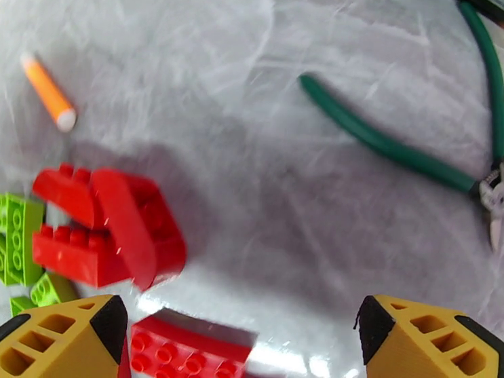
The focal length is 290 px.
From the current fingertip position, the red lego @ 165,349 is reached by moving 3.9 centimetres left, 4.9 centimetres down and 0.8 centimetres forward.
